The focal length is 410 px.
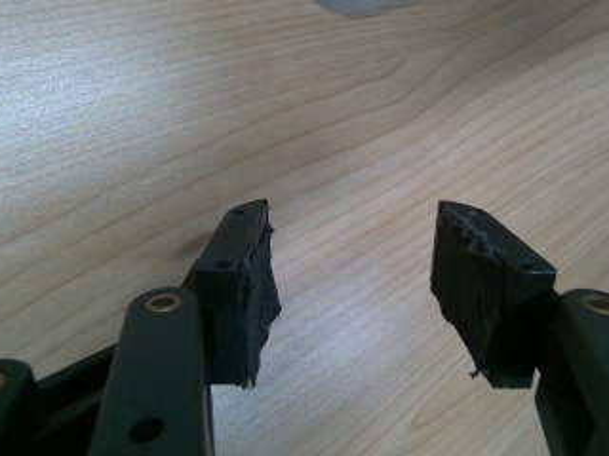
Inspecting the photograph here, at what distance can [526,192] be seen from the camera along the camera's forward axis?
0.607 feet

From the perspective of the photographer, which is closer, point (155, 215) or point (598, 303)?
point (598, 303)

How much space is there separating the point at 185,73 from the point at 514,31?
14.5 centimetres

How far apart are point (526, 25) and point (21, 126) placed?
195mm

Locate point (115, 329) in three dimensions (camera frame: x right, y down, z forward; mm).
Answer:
(-50, 27, 109)

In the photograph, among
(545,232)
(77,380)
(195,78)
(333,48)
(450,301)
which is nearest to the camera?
(77,380)

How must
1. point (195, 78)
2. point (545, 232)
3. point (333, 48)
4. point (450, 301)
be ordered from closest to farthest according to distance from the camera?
point (450, 301)
point (195, 78)
point (333, 48)
point (545, 232)

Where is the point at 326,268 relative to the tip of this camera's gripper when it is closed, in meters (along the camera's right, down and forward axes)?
(-0.005, 0.012, 0.027)

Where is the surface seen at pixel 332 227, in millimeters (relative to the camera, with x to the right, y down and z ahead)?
(9, 0, 139)

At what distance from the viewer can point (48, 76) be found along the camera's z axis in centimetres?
10.0

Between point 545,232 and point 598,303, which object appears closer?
point 598,303

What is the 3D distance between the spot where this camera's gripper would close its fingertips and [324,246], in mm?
27

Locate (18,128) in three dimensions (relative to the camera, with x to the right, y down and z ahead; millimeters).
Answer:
(-67, -23, 97)

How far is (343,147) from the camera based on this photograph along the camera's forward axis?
13.9 cm

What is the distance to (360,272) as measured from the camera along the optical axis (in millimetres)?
145

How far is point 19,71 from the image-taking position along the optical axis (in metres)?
0.10

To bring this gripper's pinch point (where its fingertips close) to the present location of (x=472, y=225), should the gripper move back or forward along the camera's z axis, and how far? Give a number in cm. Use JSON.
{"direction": "back", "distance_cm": 2.2}

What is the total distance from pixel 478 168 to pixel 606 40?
0.381 feet

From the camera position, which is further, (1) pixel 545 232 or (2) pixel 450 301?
(1) pixel 545 232

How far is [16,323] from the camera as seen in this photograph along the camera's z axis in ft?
0.32

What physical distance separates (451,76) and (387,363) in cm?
11.4

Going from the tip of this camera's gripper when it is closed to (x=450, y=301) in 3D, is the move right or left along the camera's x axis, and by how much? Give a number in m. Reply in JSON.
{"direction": "right", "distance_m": 0.022}

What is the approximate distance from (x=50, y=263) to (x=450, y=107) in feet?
0.47

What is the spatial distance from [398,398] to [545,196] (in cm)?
11.7

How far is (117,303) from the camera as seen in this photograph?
109 mm

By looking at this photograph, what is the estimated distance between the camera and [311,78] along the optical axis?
0.435ft

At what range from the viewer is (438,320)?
164 mm
